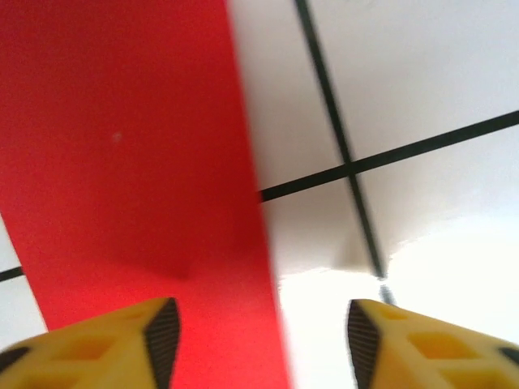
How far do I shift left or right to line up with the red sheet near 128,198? 4.7 cm left
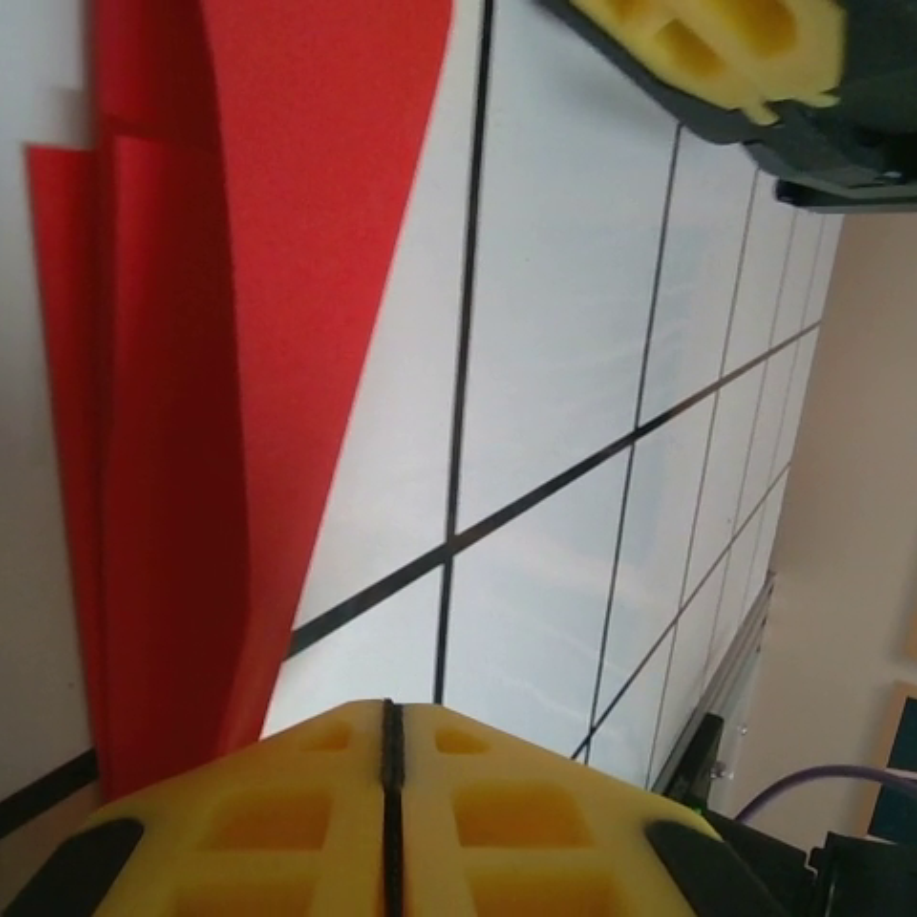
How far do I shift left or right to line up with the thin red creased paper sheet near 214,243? 1.7 cm left
